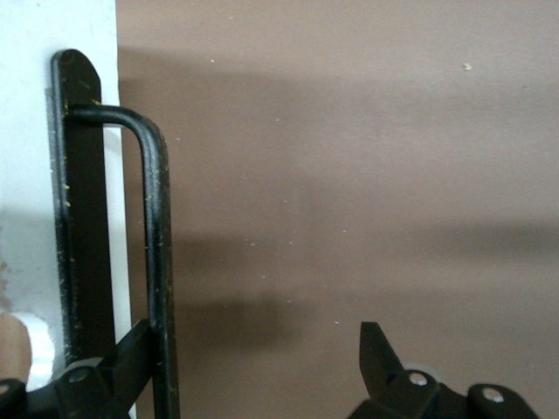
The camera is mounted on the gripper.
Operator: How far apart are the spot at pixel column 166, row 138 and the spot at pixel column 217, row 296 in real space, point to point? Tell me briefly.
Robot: Best guess: 0.142 metres.
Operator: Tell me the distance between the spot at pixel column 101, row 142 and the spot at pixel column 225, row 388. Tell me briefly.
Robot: About 0.239 metres.
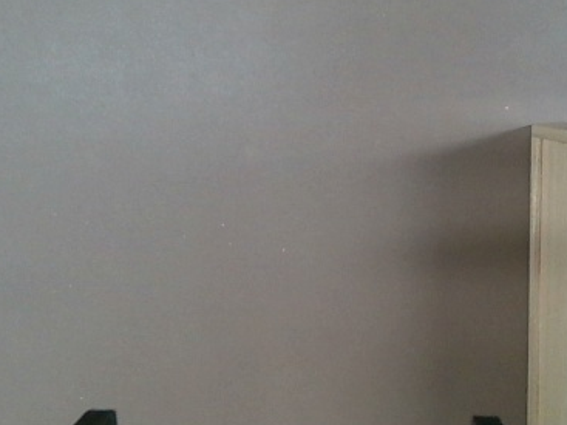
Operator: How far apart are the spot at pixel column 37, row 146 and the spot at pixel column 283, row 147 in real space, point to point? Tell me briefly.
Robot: Best guess: 0.245 metres.
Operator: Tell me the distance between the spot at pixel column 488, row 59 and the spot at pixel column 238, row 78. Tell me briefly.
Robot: About 0.240 metres.
